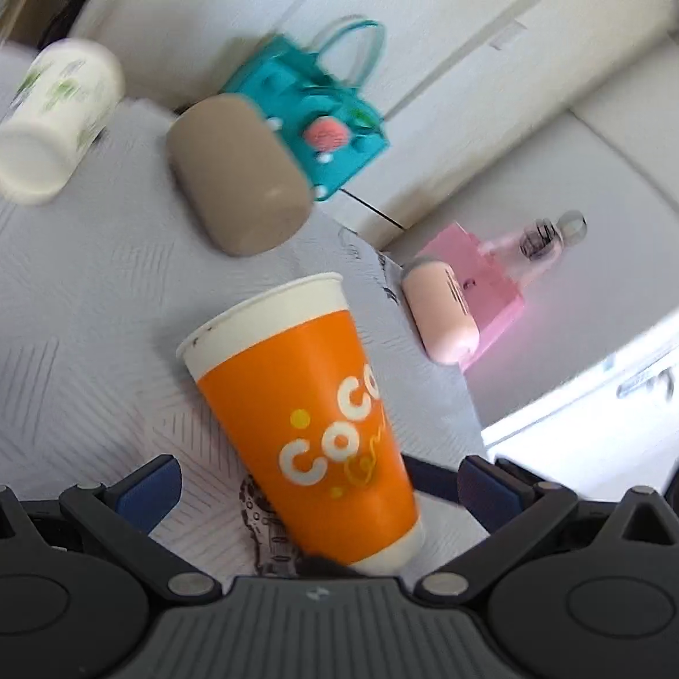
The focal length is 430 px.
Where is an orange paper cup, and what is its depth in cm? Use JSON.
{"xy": [282, 370], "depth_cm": 17.0}
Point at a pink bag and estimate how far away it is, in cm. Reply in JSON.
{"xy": [494, 299], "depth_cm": 89.4}
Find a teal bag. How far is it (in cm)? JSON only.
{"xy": [285, 79], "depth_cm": 59.7}
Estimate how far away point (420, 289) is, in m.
0.46
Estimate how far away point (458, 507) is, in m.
0.33
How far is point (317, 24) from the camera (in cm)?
67.1
